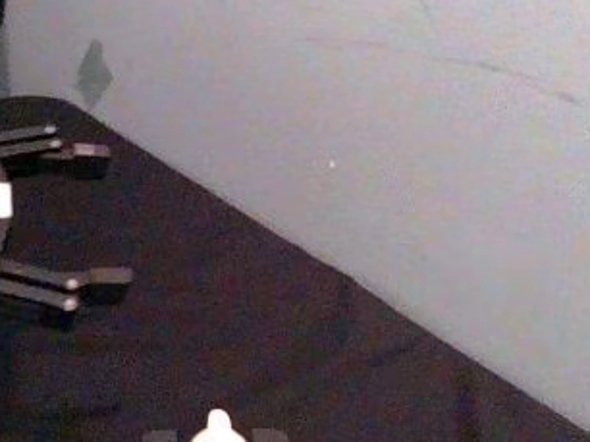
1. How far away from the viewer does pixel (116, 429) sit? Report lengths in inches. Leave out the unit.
15.5
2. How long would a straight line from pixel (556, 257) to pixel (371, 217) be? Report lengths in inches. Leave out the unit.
5.2
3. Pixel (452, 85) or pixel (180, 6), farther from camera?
pixel (180, 6)
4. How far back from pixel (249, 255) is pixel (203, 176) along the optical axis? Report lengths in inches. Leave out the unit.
4.2
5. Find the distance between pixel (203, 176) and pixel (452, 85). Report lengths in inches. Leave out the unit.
10.5
